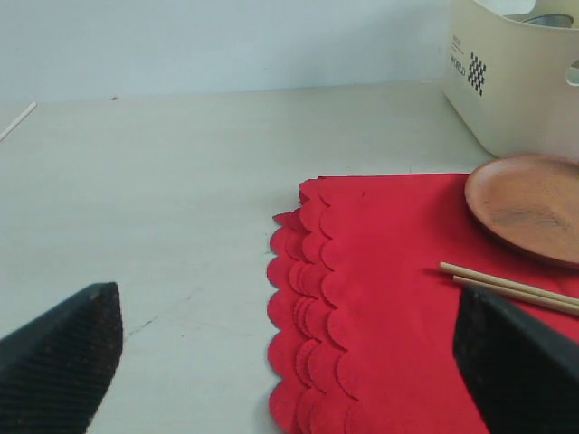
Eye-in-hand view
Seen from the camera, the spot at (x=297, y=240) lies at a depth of 0.36 m.
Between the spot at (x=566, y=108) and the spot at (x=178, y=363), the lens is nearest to the spot at (x=178, y=363).
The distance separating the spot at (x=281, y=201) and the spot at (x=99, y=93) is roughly 0.34 m.
